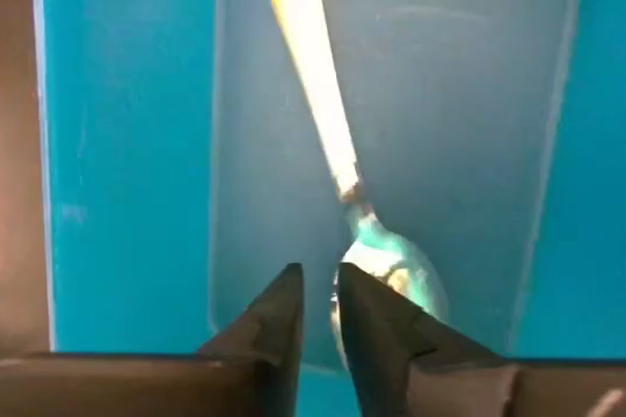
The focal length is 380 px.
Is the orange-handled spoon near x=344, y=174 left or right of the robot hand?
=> right
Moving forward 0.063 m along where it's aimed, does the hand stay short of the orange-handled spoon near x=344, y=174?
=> no
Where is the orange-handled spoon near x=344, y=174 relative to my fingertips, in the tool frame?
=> right: 0.012 m, up: 0.022 m, forward: 0.035 m
